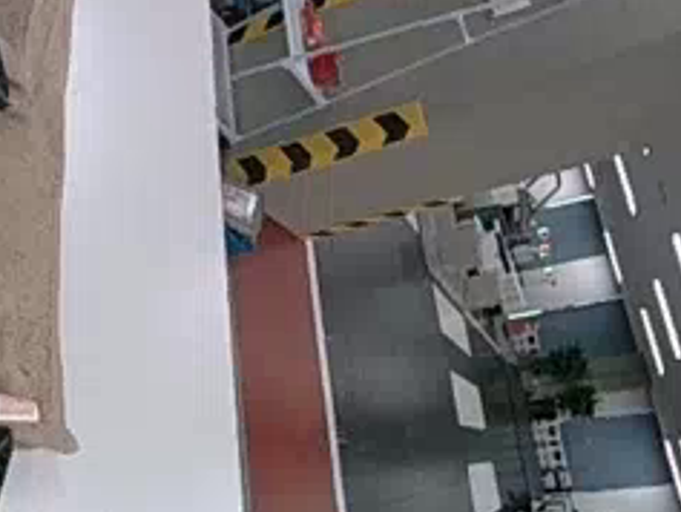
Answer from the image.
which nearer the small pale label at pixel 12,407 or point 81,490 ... the small pale label at pixel 12,407
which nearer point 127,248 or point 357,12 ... point 127,248
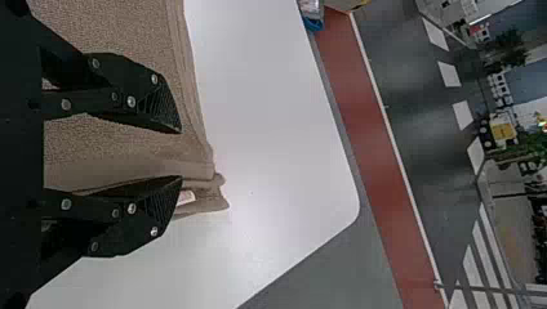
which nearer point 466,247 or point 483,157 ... point 466,247
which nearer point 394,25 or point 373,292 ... point 373,292
